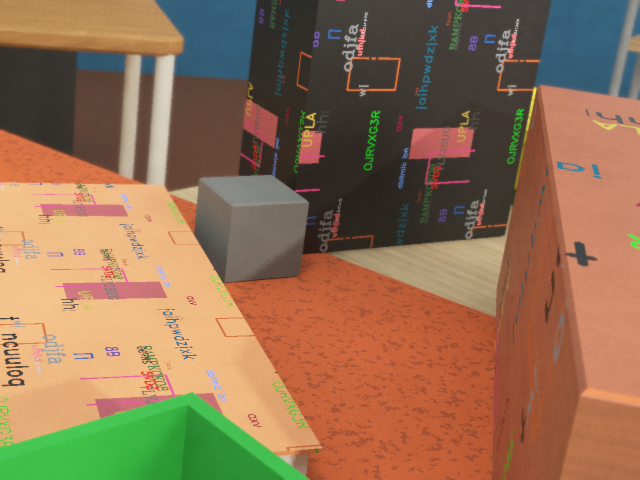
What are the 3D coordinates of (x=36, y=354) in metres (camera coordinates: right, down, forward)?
(-0.060, 0.024, 0.228)

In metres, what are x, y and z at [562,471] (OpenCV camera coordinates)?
(0.030, 0.028, 0.132)

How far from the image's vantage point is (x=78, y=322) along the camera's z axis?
0.245m

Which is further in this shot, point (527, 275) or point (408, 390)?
point (408, 390)

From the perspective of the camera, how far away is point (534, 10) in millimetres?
348

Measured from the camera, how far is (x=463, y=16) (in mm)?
334

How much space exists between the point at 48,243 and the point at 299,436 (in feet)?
0.358

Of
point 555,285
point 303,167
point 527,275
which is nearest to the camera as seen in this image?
point 555,285

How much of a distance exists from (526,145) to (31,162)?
184mm

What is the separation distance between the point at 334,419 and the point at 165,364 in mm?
41

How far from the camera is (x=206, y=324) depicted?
0.252 meters

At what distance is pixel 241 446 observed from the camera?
0.153m

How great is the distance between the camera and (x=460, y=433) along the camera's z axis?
0.805ft

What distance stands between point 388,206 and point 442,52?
0.052 meters

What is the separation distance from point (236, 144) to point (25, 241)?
8.361 ft

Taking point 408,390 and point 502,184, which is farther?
point 502,184

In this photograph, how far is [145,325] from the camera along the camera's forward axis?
0.248 meters

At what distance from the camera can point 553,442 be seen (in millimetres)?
144

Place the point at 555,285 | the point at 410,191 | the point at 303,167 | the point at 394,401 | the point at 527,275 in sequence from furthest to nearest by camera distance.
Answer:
the point at 410,191, the point at 303,167, the point at 394,401, the point at 527,275, the point at 555,285

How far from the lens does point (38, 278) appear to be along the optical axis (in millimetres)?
265

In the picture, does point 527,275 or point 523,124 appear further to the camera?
point 523,124

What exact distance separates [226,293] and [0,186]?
9.5 centimetres

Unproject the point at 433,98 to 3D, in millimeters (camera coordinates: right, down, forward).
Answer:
(36, -45, 340)
